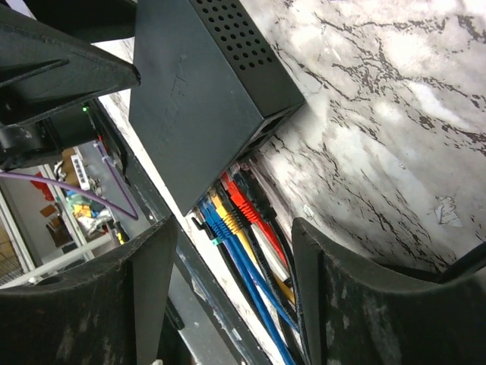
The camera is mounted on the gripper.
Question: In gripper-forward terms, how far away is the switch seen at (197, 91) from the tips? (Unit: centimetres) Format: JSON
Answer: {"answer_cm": 4.8}

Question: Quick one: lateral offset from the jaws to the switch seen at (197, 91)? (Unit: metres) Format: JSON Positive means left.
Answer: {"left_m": 0.017}

